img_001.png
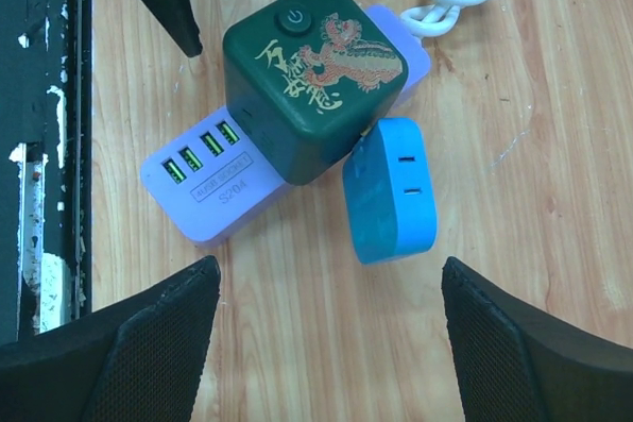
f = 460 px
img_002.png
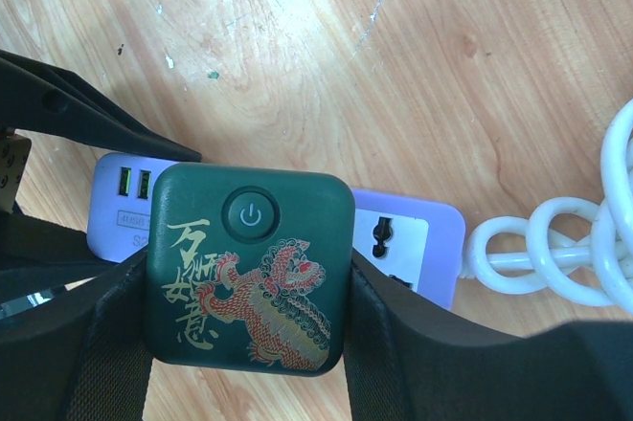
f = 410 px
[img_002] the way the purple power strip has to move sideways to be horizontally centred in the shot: left.
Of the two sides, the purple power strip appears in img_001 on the left.
